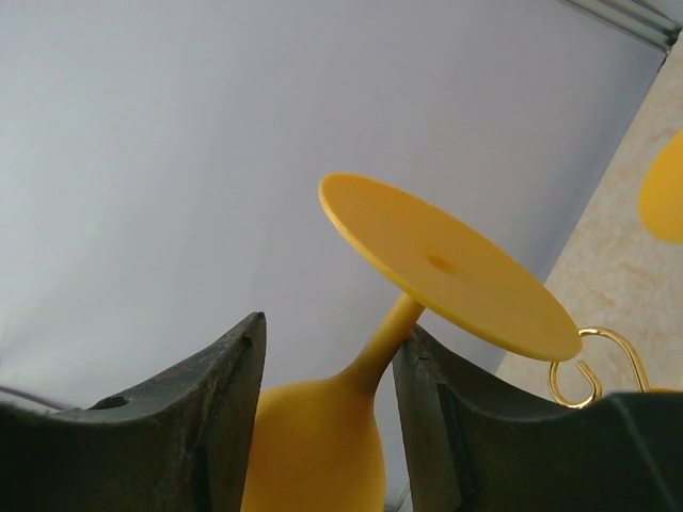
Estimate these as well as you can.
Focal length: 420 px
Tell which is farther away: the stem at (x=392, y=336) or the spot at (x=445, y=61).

spot at (x=445, y=61)

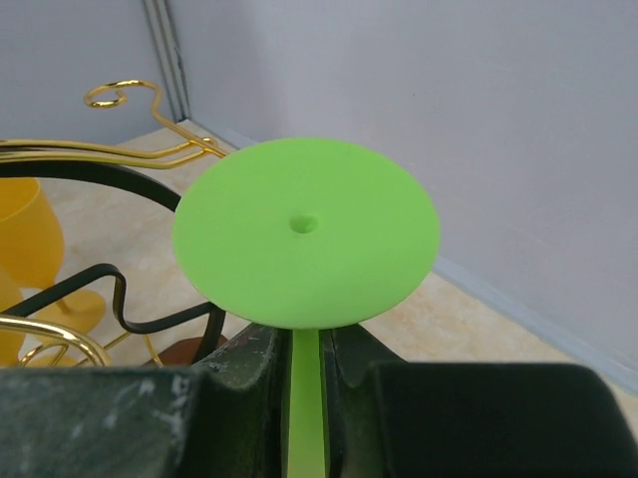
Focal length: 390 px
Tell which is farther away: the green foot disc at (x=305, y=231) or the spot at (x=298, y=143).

spot at (x=298, y=143)

